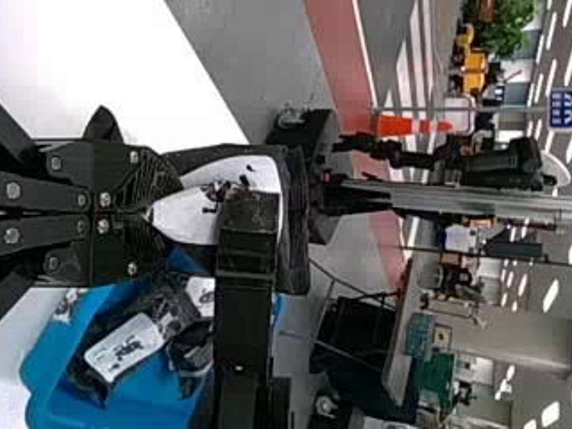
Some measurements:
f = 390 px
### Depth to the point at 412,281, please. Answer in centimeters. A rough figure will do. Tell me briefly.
Measured from the camera, the point at 412,281 is 244 cm away.

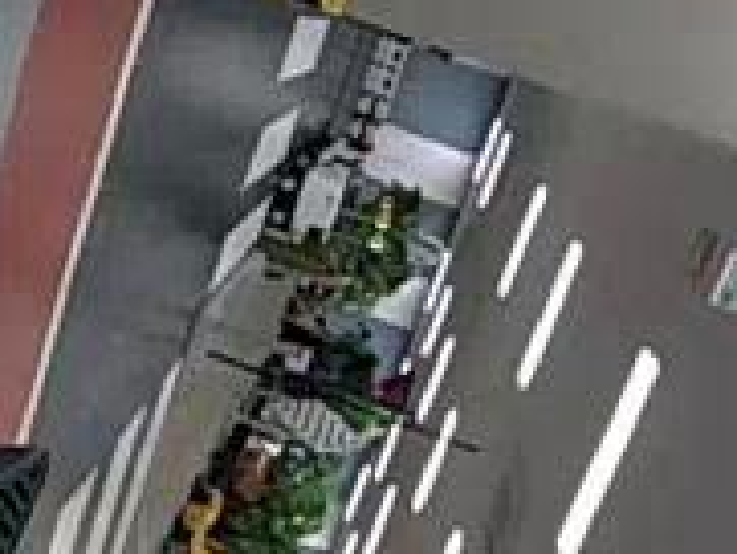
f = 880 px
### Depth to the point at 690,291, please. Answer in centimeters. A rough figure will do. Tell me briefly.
Measured from the camera, the point at 690,291 is 452 cm away.

